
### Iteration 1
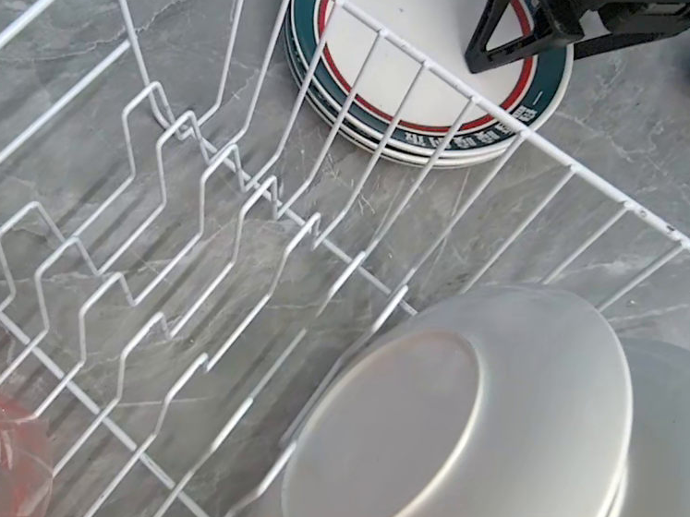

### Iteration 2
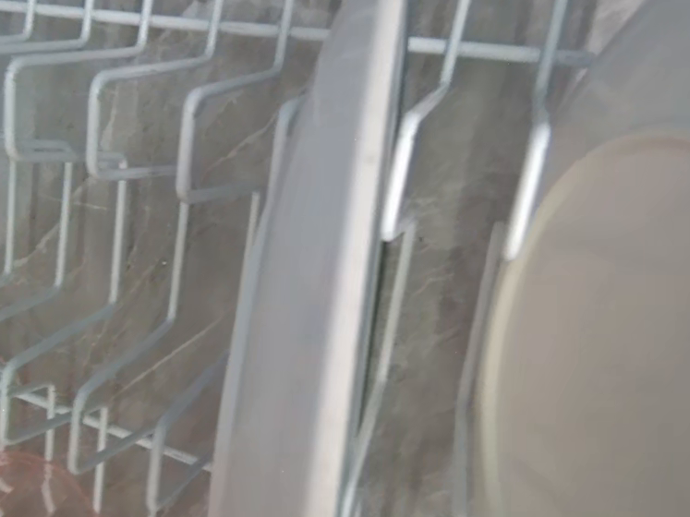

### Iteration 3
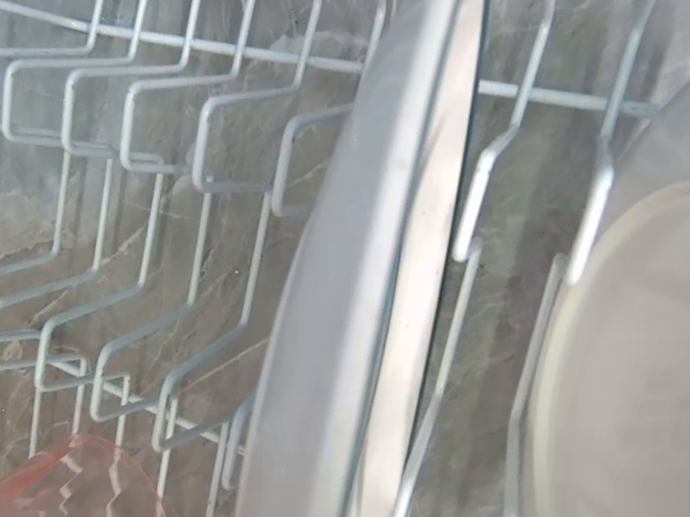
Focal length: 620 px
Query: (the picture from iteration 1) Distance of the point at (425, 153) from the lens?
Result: 0.381 metres
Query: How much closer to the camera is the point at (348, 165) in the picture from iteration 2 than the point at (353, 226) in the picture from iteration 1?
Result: 0.314 metres
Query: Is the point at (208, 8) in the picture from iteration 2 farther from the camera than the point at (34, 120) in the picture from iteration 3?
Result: no
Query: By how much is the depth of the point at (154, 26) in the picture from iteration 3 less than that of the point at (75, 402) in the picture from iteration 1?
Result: 0.044 metres
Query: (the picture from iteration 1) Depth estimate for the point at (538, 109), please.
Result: 0.408 metres
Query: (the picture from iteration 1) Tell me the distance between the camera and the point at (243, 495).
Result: 0.319 metres
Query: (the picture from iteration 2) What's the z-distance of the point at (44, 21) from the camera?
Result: 0.238 metres
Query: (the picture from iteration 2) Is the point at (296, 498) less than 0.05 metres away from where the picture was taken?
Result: no
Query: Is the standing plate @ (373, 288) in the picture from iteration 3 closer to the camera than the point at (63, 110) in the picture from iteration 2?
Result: yes
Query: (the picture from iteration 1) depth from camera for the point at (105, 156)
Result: 0.364 metres
